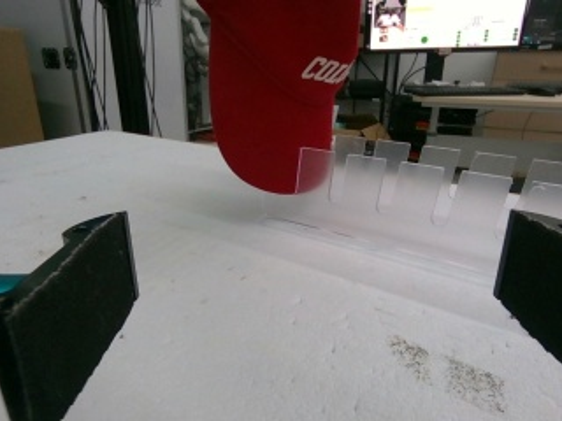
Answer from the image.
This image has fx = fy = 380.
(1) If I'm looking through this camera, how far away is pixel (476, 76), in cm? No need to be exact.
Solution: Approx. 238cm
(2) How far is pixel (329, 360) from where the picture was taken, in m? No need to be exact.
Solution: Approx. 0.18m
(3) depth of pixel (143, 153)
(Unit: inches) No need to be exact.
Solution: Approx. 21in
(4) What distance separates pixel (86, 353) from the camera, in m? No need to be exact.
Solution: Approx. 0.07m
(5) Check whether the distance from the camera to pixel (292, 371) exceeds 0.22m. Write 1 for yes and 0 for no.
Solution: 0
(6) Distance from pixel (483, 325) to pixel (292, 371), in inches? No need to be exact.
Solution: Approx. 4in
